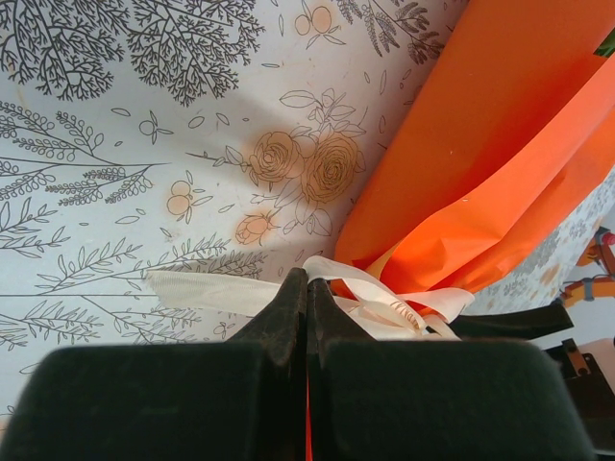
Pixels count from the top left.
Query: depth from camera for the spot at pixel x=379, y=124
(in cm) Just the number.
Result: 23
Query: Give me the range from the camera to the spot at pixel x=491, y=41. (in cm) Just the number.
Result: 18
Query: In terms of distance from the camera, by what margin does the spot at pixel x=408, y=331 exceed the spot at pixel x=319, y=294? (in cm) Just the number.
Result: 8
